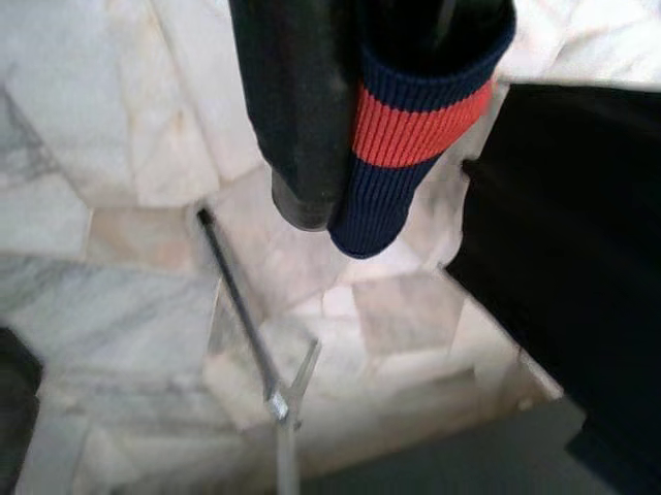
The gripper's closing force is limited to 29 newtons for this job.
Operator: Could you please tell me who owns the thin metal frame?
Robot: I can't tell from the photo.
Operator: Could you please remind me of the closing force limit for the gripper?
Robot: The closing force limit is 29 newtons.
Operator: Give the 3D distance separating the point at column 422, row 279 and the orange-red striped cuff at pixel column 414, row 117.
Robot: 0.954 meters
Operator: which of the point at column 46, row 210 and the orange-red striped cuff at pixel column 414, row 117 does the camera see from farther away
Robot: The point at column 46, row 210
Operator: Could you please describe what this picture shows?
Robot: A navy ribbed cuff with a red stripe hangs beside dark items above a pale stone-patterned floor, with a thin forked metal frame to the left.
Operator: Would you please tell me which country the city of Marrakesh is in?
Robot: Marrakesh is in Morocco.
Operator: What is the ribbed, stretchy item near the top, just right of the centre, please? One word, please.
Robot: Cuff
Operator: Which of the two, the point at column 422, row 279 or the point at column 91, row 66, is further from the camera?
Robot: The point at column 422, row 279
